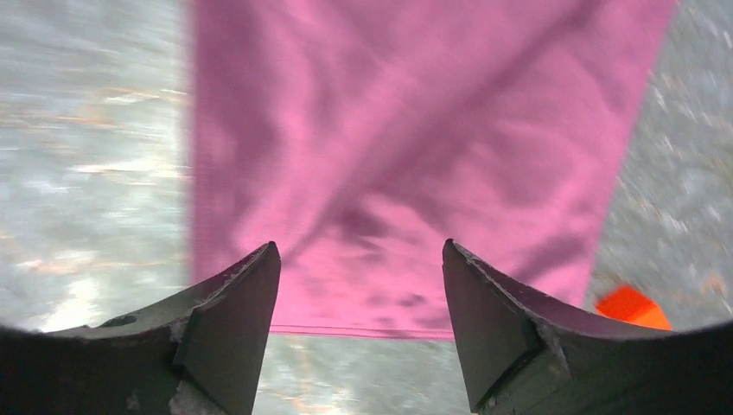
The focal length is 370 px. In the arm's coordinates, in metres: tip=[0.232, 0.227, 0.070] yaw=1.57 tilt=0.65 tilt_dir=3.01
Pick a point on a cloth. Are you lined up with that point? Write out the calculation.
Cloth: pixel (411, 123)
Spot straight below the gripper: (350, 210)
Gap right in the picture ≈ 0.033 m
Gap up in the picture ≈ 0.049 m
Picture right, in the arm's axes = (cos(yaw), sin(yaw)) = (cos(1.57), sin(1.57)) = (0.001, 1.000)
Picture up, in the arm's axes = (-sin(yaw), cos(yaw)) = (-1.000, 0.001)
Move = gap right * picture right + gap up * picture up = 0.033 * (0.001, 1.000) + 0.049 * (-1.000, 0.001) = (-0.049, 0.033) m
New position = tip + move = (0.232, 0.227) + (-0.049, 0.033) = (0.183, 0.260) m
Distance to move = sqrt((-0.049)^2 + 0.033^2) = 0.059 m
Lined up (within 0.02 m)? 0.059 >= 0.02, so no
